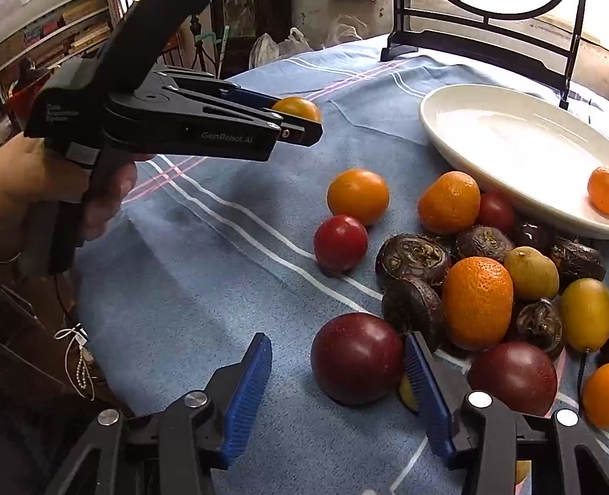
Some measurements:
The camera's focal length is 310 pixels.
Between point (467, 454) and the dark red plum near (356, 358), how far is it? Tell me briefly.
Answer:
The distance from the dark red plum near (356, 358) to point (467, 454) is 5.9cm.
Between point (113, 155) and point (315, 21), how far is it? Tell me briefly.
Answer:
The distance from point (315, 21) to point (113, 155) is 166.6cm.
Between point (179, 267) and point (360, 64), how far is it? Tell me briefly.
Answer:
The distance from point (360, 64) to point (179, 267) is 46.9cm.
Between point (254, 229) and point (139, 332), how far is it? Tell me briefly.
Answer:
The distance from point (139, 332) to point (254, 229) is 10.1cm.
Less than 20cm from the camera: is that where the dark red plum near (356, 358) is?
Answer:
yes
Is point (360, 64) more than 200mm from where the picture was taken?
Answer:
yes
